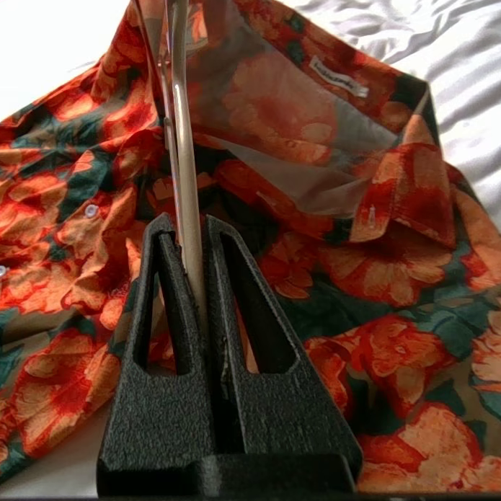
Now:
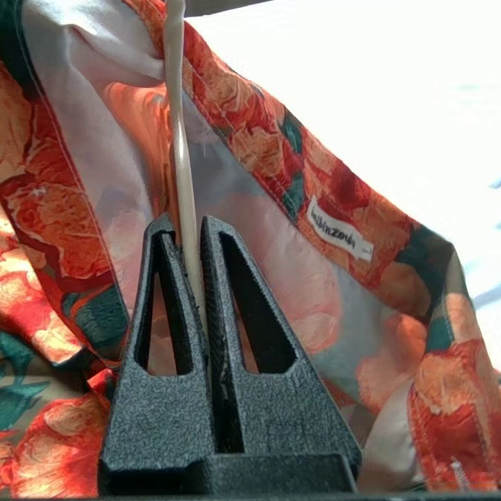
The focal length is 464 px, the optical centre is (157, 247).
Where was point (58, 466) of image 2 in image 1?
[49, 402]
